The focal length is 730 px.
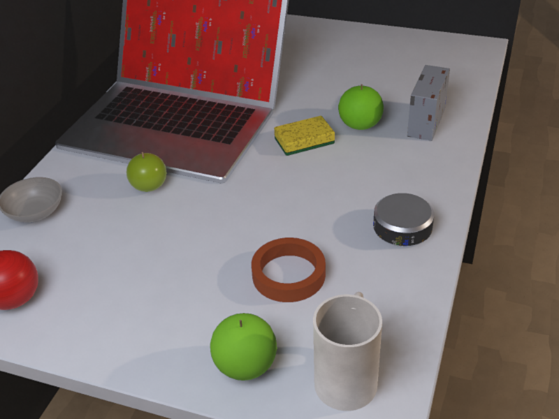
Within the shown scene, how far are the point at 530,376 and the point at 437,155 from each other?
2.281ft

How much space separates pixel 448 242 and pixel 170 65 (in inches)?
24.57

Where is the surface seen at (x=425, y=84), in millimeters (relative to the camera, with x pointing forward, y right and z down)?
(1202, 241, -205)

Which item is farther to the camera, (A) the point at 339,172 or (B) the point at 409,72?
(B) the point at 409,72

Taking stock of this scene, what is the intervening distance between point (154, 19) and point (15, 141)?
339mm

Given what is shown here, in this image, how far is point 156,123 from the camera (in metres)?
1.276

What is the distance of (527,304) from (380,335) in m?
1.117

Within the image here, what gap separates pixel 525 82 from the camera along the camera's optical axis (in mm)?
2551

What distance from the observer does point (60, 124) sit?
1.467 metres

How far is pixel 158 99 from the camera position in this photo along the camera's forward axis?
4.374 feet

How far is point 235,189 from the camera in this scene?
1146 millimetres

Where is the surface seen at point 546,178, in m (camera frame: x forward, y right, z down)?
(2.143, 0.784, -0.091)

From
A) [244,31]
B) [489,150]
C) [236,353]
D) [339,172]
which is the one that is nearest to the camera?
[236,353]

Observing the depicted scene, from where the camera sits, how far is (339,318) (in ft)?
2.737

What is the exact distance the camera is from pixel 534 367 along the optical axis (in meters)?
1.637

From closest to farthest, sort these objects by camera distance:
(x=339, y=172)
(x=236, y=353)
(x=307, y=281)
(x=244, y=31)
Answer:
1. (x=236, y=353)
2. (x=307, y=281)
3. (x=339, y=172)
4. (x=244, y=31)

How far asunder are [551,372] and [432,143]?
717 millimetres

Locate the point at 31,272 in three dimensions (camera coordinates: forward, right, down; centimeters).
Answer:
(95.2, -32.4, 8.1)

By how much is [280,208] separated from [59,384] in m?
0.405

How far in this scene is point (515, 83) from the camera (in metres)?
2.547

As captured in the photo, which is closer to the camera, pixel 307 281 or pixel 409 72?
pixel 307 281

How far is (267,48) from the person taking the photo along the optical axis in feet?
4.193
